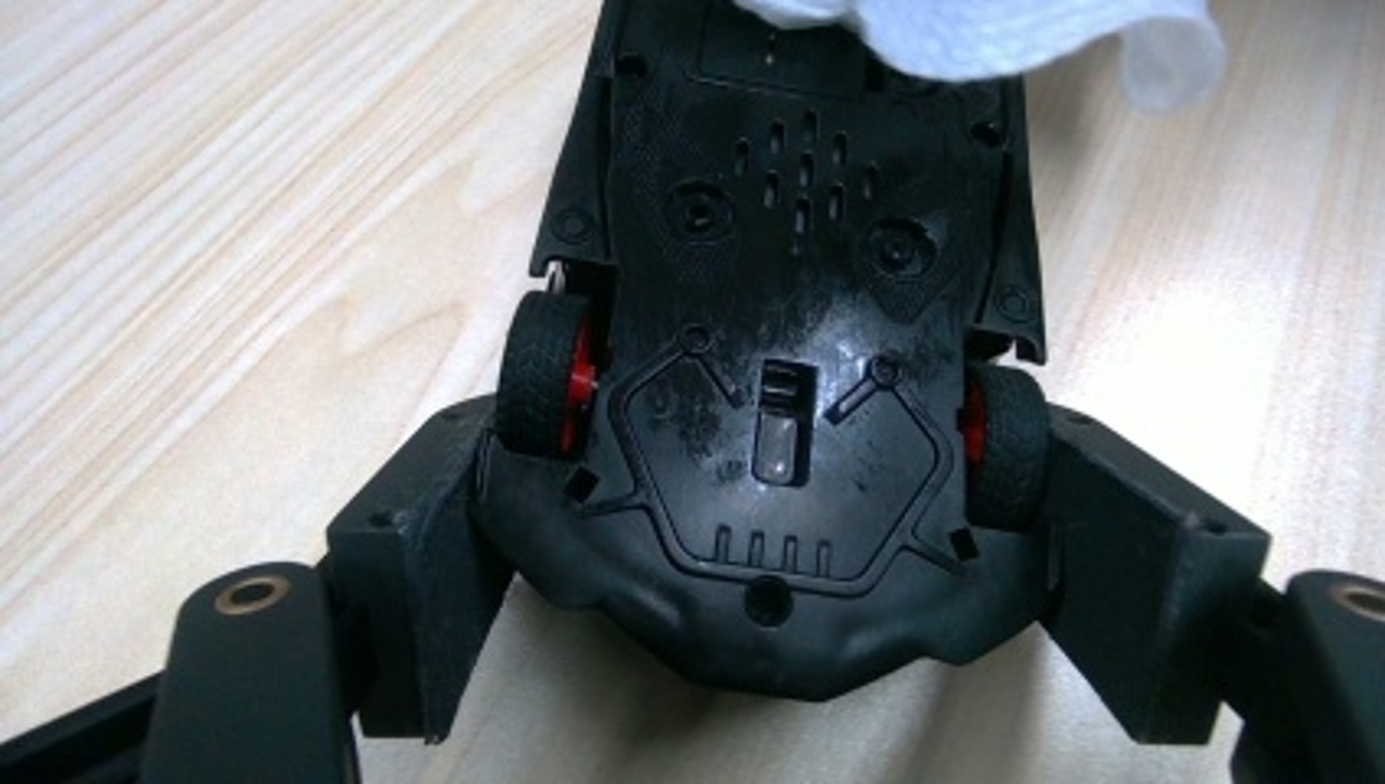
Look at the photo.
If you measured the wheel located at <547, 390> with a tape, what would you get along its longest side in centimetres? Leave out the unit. 1.8
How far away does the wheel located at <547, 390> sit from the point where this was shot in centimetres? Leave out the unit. 7.4
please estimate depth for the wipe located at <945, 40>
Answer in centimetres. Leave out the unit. 8.8
